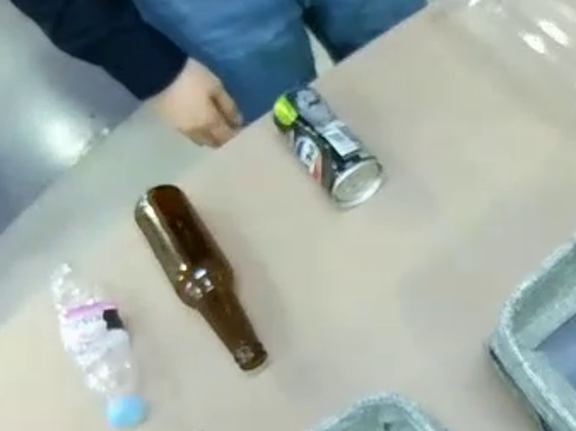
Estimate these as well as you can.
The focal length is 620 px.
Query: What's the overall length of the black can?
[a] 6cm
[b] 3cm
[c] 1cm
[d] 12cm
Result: [d]
